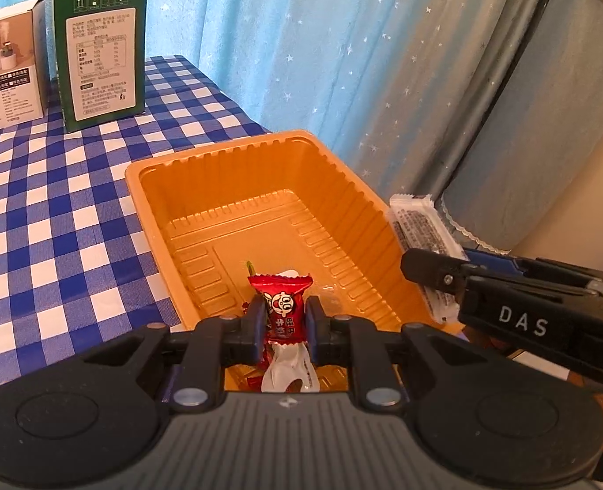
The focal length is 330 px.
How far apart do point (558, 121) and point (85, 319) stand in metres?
1.15

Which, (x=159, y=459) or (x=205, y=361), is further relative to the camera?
(x=205, y=361)

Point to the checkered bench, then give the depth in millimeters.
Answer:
[54,217], 277 millimeters

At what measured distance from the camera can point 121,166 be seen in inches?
13.55

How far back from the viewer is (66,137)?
0.35 m

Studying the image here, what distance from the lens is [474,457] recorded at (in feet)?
0.14

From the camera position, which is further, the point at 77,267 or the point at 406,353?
the point at 77,267

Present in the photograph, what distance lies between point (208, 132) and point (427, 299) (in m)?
0.37

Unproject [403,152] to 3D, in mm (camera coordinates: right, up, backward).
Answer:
(377, 336, -1137)

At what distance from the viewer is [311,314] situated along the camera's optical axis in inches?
4.71

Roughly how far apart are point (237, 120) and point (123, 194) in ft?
0.69

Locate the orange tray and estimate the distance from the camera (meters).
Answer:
(367, 208), 0.320 meters

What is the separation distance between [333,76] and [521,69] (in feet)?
2.06

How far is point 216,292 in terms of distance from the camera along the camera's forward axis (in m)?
0.28

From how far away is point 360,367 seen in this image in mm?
75

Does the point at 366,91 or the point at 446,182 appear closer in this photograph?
the point at 366,91

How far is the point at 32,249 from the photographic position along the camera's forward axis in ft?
0.81

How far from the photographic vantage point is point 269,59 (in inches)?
29.15

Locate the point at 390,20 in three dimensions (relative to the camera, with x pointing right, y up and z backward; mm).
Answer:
(262, 629, -754)

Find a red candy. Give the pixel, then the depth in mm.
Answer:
[281,296], 148 mm
